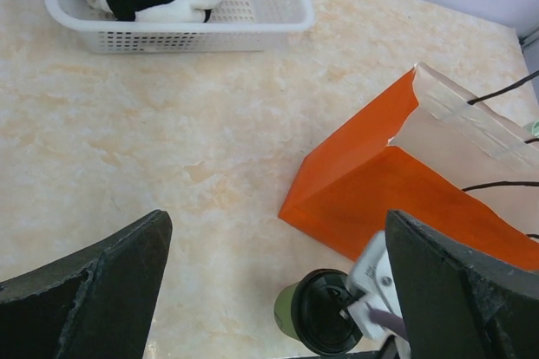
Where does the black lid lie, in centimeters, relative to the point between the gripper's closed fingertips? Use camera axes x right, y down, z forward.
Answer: [5.4, 14.8, 23.9]
